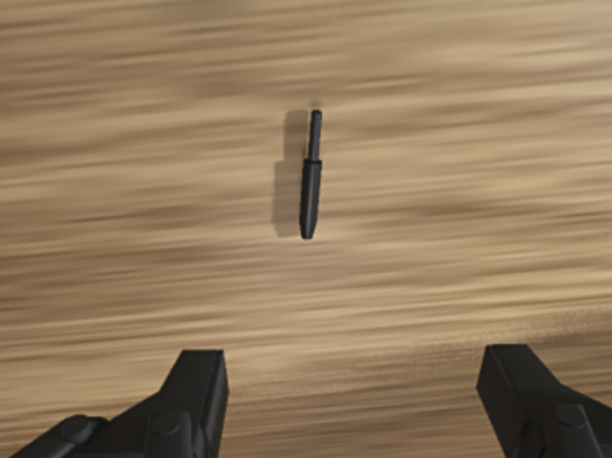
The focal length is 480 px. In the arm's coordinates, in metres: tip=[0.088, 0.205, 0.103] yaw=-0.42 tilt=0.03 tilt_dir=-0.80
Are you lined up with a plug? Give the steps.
Plug: at (310, 179)
Going straight down, the gripper lands at: (323, 192)
Gap right in the picture ≈ -0.006 m
Gap up in the picture ≈ 0.008 m
Picture right, in the arm's axes = (cos(yaw), sin(yaw)) = (cos(-0.42), sin(-0.42)) = (0.913, -0.408)
Picture up, in the arm's axes = (-sin(yaw), cos(yaw)) = (0.408, 0.913)
Move = gap right × picture right + gap up × picture up = -0.006 × (0.913, -0.408) + 0.008 × (0.408, 0.913) = (-0.002, 0.010) m
Target = tip + move = (0.088, 0.205) + (-0.002, 0.010) = (0.086, 0.215) m
Distance to move = √((-0.002)² + 0.010²) = 0.010 m
Lined up (within 0.02 m)? 0.010 < 0.02, so yes
